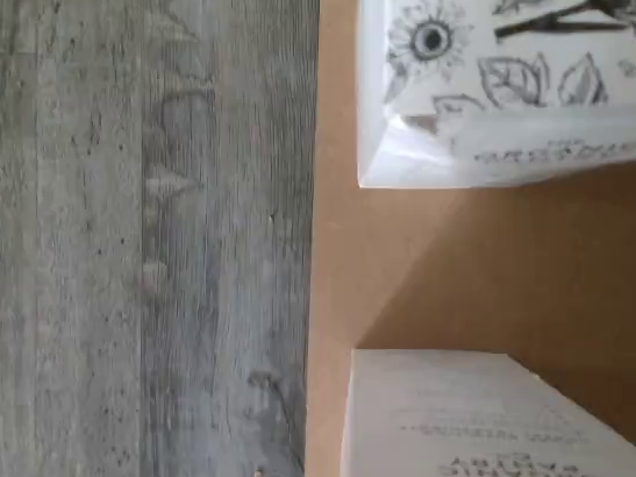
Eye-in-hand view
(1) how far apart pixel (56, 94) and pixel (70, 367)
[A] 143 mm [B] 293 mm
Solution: A
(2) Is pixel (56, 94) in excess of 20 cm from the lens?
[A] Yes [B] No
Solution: A
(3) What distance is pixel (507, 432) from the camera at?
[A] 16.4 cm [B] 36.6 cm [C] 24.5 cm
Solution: A
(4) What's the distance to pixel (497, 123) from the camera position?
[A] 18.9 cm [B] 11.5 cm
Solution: B
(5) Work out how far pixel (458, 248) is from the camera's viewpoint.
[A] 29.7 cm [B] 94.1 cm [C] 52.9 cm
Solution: A
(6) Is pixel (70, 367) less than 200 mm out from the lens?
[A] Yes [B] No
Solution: B
